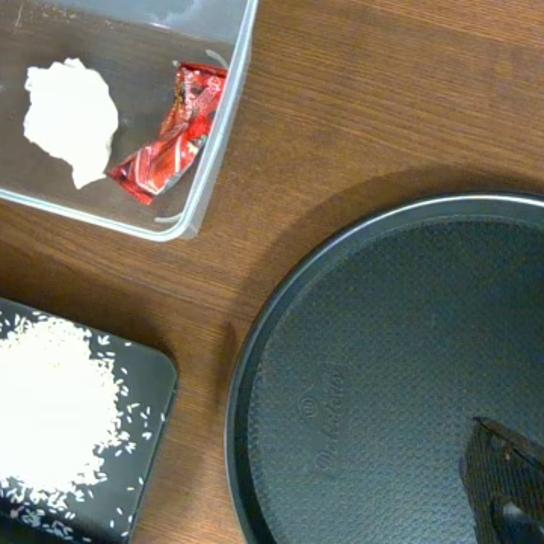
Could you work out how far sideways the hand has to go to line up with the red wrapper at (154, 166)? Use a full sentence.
The left/right displacement of the red wrapper at (154, 166) relative to the tool tip is 57 mm left.

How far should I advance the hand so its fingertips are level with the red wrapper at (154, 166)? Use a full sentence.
In the gripper's forward direction, the gap from the tips to the red wrapper at (154, 166) measures 302 mm.

